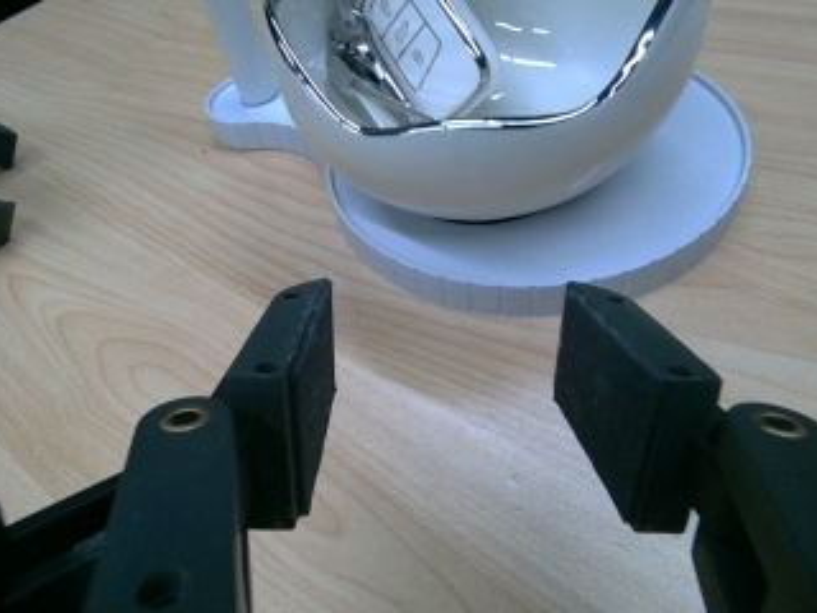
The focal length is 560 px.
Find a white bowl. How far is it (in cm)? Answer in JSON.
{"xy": [476, 134], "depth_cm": 14.3}
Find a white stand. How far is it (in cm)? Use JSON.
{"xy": [619, 238], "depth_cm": 18.8}
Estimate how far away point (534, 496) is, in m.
0.152
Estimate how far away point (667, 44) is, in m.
0.142
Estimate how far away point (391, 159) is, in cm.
15.6
